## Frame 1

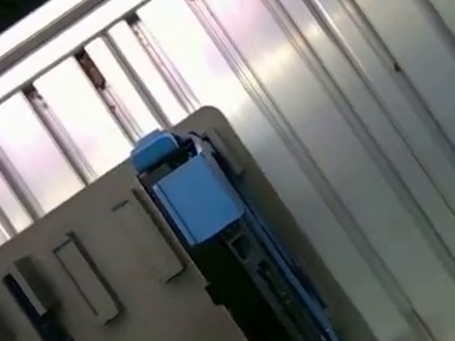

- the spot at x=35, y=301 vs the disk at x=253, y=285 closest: disk at x=253, y=285
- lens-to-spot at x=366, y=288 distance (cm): 35
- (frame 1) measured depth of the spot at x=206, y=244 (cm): 20
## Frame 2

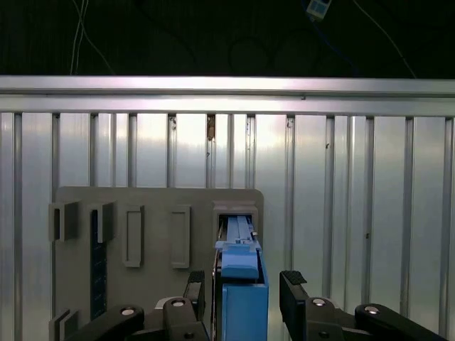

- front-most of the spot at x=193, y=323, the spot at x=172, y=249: spot at x=193, y=323
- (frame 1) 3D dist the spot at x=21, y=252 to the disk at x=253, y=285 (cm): 20
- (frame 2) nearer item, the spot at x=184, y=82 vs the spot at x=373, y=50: spot at x=184, y=82
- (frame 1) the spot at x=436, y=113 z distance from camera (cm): 35
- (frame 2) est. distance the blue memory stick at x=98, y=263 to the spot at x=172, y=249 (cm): 7
